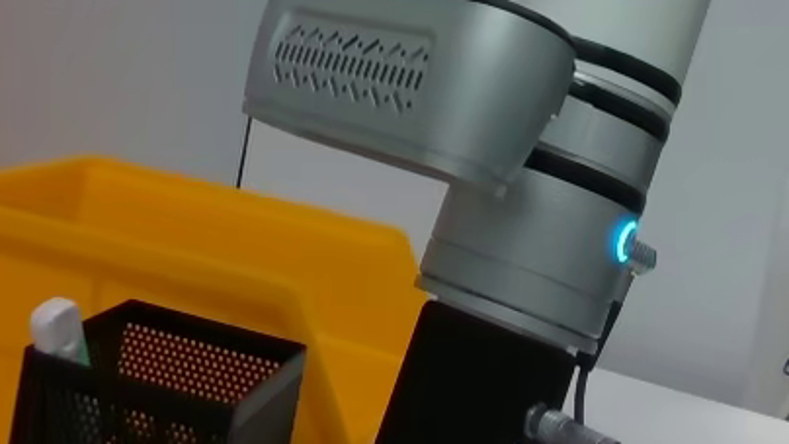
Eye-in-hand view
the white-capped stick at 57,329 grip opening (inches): 0.7
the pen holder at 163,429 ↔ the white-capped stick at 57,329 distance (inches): 1.8
